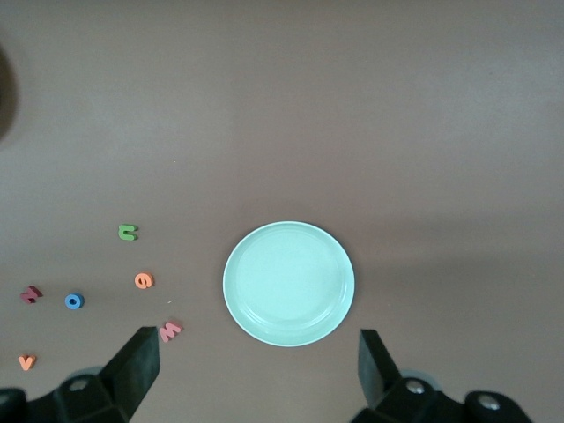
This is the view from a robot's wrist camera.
Compared to 0.27 meters, is the blue plate at (288, 277) wider?
[A] Yes [B] No
Answer: [B] No
